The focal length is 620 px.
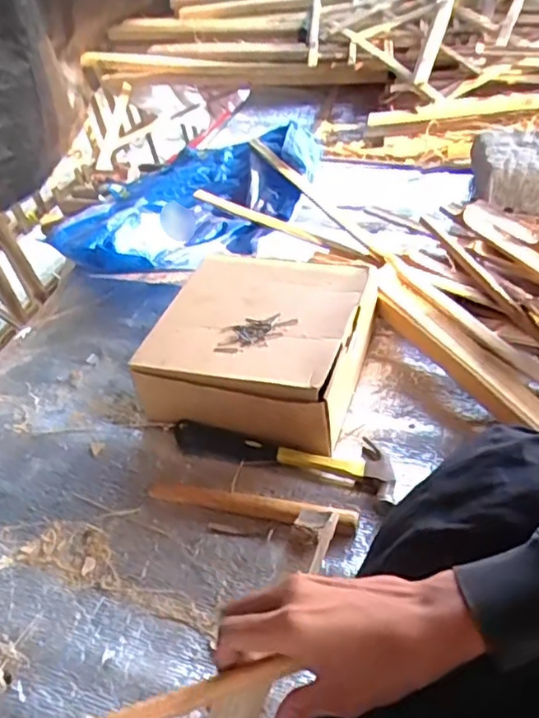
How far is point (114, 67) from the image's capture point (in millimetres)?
1780

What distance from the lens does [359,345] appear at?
0.86m

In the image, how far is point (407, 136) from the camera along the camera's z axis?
1.30m

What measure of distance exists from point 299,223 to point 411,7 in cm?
67.6

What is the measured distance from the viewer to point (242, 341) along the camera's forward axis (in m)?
0.76

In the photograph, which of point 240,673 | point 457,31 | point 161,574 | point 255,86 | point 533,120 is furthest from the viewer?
point 255,86

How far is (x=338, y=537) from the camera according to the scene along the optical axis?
653 mm

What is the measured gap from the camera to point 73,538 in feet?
2.29

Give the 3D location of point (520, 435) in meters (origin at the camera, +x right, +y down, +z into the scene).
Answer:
(0.211, 0.065, 0.523)

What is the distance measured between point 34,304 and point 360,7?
120.3 cm

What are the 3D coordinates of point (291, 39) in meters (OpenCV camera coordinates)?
(0.056, -0.800, 1.534)

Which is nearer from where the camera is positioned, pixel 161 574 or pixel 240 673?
pixel 240 673

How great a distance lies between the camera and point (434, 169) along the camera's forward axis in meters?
1.23

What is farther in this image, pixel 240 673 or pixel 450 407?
pixel 450 407

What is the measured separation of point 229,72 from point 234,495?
1.43 m

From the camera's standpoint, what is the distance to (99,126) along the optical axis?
6.539 ft

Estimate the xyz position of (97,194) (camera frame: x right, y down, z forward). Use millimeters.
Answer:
(-361, -345, 1285)

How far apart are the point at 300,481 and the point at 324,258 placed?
413mm

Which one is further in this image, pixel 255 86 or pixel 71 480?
pixel 255 86

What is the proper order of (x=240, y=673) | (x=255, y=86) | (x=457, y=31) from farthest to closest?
(x=255, y=86)
(x=457, y=31)
(x=240, y=673)

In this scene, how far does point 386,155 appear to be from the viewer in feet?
4.29

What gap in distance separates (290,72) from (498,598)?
1.50 m

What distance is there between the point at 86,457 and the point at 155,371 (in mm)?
150
